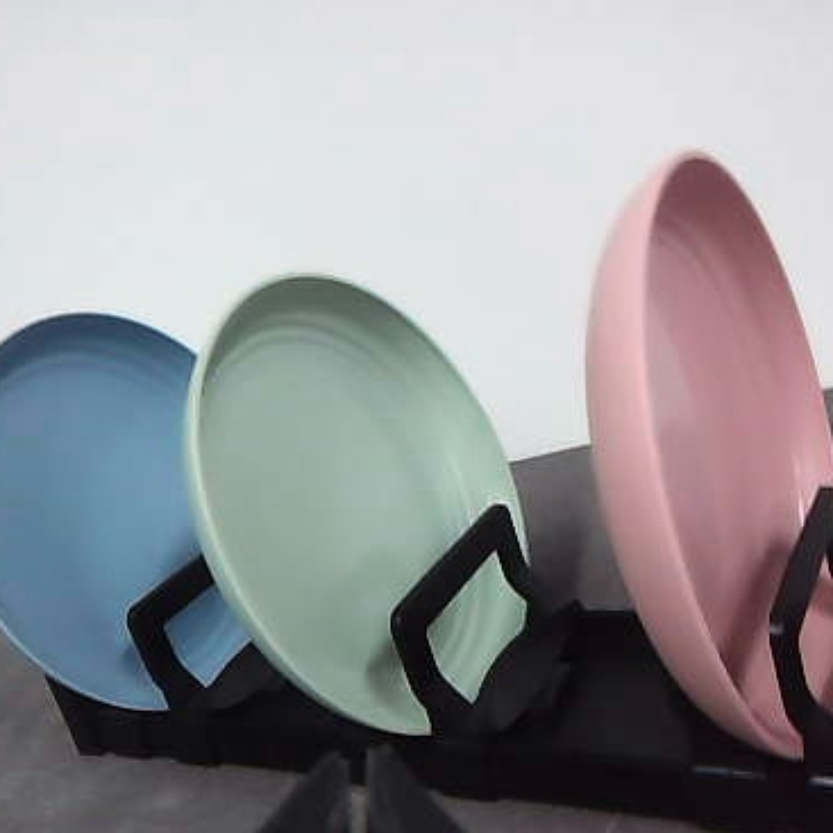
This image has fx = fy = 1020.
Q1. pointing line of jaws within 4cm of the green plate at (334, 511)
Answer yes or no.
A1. No

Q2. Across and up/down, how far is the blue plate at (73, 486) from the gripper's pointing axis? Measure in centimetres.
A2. Shift 13.7cm left and 8.5cm down.

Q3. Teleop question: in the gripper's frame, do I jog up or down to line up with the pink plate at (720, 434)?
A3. Move the gripper down.

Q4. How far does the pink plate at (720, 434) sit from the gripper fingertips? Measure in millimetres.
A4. Looks like 315mm.

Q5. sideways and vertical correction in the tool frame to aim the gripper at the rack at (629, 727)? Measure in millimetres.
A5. It's 109mm right and 143mm down.

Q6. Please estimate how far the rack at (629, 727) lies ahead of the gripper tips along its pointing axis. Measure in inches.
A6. Approximately 9.7in.

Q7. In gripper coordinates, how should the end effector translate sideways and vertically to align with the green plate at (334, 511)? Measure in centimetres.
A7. You'd move 0.8cm left and 7.5cm down.

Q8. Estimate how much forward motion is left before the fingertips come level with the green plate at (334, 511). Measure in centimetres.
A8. Around 31.2cm forward.

